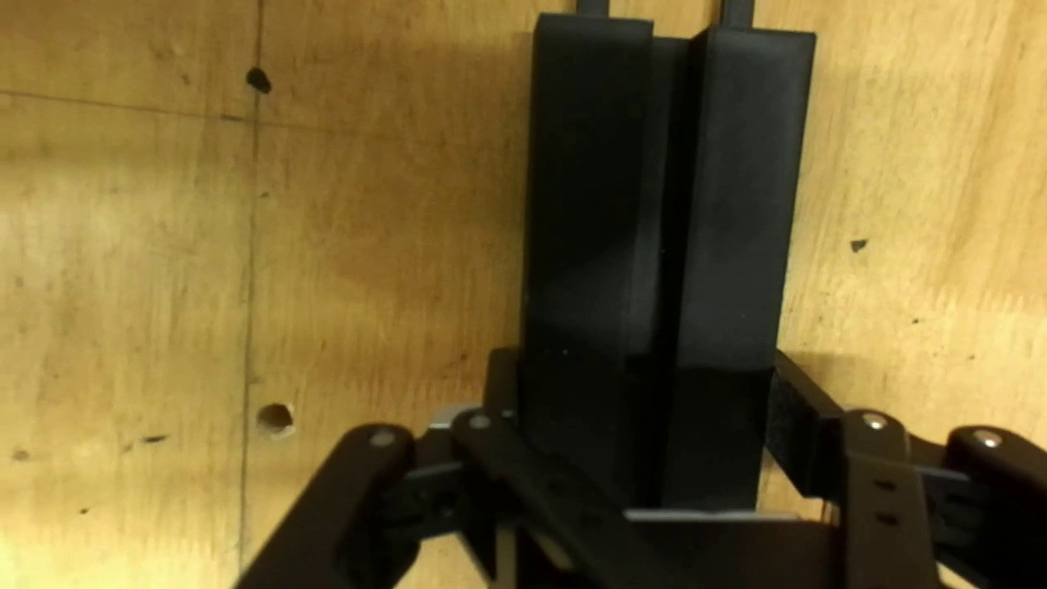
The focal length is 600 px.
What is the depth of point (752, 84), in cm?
13.4
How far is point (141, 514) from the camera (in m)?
0.171
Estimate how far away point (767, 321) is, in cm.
14.6
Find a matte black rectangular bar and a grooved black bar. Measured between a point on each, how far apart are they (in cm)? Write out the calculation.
Matte black rectangular bar: at (750, 64), depth: about 13.3 cm
Grooved black bar: at (590, 74), depth: about 13.1 cm
Difference across the image: about 3.5 cm
Depth difference = 13.3 - 13.1 = 0.2 cm
Straight-line distance = sqrt(difference across the image^2 + depth difference^2) = sqrt(3.5^2 + 0.2^2) = 3.5 cm
